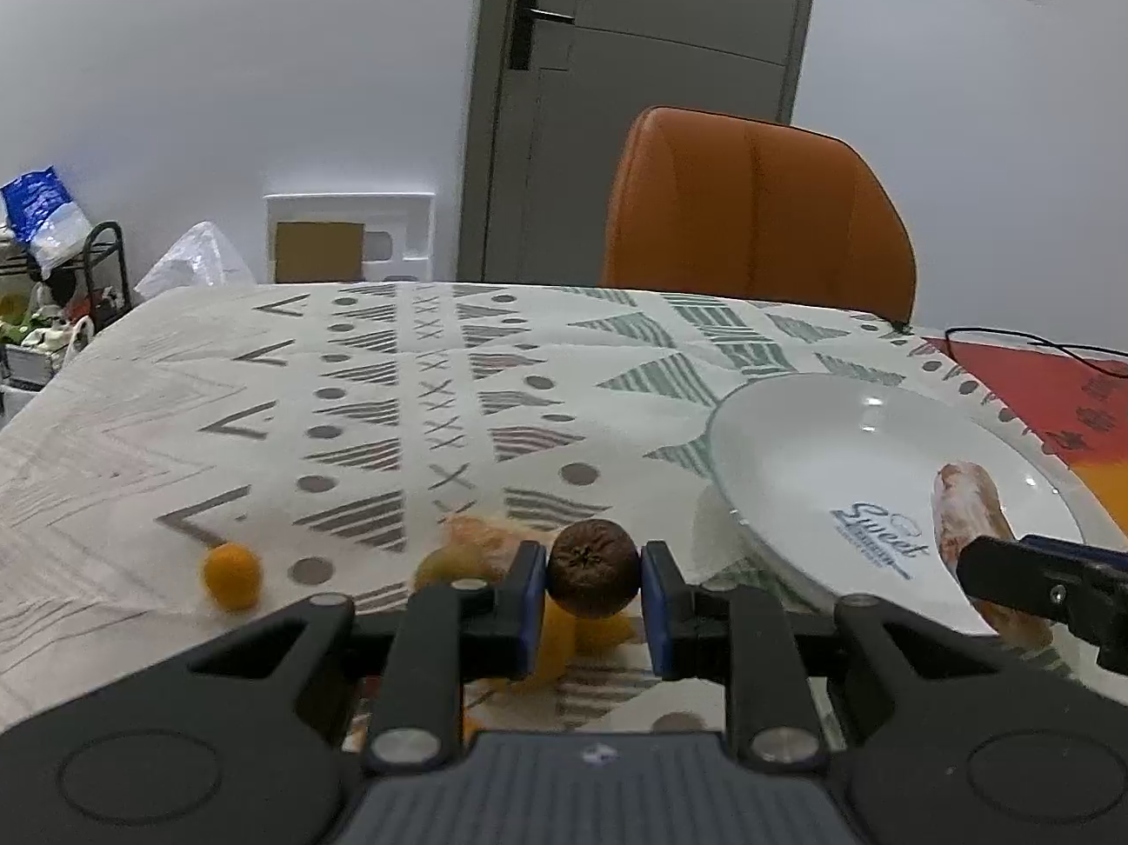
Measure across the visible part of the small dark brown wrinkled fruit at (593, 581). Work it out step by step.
Physical size ≈ 2.2 cm
Opposite edges: (593, 519), (593, 618)
Size in pixels = 618 − 519 = 99 px
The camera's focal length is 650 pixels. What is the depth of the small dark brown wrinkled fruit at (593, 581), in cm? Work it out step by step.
Distance from the camera = focal length × physical size / size in pixels = 650 × 2.2 / 99 = 14.4 cm
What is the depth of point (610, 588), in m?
0.133
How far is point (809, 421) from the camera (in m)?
0.352
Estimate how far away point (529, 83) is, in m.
1.514
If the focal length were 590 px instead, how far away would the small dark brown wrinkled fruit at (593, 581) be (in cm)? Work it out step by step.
Distance from the camera = focal length × physical size / size in pixels = 590 × 2.2 / 99 = 13.1 cm
